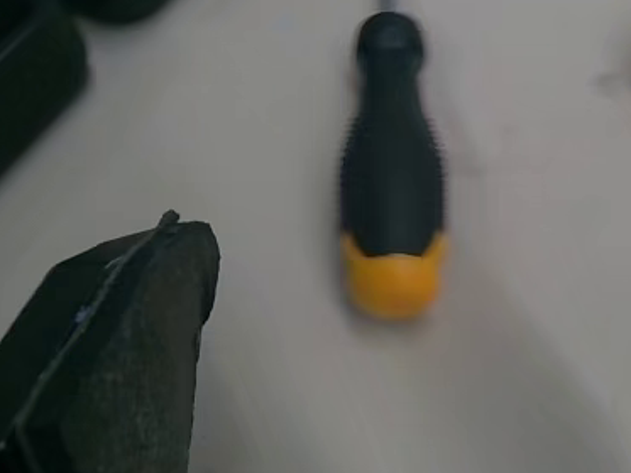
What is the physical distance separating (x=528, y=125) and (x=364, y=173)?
0.196 ft

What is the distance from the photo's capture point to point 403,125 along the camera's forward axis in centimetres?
16.7

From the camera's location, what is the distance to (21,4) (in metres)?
0.197

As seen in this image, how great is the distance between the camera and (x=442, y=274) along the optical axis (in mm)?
170

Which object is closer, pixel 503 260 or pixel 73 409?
pixel 73 409

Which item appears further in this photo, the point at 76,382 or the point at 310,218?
the point at 310,218

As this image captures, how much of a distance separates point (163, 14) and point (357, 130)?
0.101 meters

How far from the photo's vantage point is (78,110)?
21.7 cm

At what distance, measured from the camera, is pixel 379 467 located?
5.76 inches

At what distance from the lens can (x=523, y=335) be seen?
0.157 meters

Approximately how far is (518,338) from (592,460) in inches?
1.27

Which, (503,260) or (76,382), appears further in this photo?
(503,260)

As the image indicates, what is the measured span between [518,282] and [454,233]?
21 millimetres

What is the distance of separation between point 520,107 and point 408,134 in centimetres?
4.8

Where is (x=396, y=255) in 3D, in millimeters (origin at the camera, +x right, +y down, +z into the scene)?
(18, 4, 147)

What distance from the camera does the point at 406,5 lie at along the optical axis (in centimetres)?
21.9

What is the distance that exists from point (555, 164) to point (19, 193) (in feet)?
0.499

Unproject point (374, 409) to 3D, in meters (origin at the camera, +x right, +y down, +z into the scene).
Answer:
(0.013, 0.039, 0.154)

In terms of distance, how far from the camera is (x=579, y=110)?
7.44 inches

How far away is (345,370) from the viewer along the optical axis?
0.161 meters

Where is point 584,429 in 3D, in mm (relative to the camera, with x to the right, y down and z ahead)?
(57, 41, 140)
